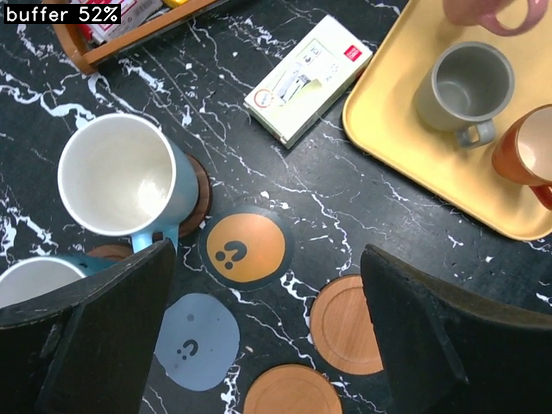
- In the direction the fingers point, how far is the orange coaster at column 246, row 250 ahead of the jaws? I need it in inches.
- 3.8 inches
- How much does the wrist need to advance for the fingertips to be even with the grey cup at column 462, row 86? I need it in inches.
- 8.2 inches
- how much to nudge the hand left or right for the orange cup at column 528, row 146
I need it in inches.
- right 8.1 inches
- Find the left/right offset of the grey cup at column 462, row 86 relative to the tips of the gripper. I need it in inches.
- right 7.1 inches
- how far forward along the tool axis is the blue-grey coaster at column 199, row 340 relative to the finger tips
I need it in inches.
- 1.1 inches
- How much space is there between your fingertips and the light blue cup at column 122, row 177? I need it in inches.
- 7.5 inches
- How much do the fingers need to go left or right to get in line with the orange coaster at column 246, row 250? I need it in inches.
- left 0.8 inches
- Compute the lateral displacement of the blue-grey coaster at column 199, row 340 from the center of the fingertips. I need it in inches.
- left 2.5 inches
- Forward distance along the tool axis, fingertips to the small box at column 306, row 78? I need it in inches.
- 7.9 inches
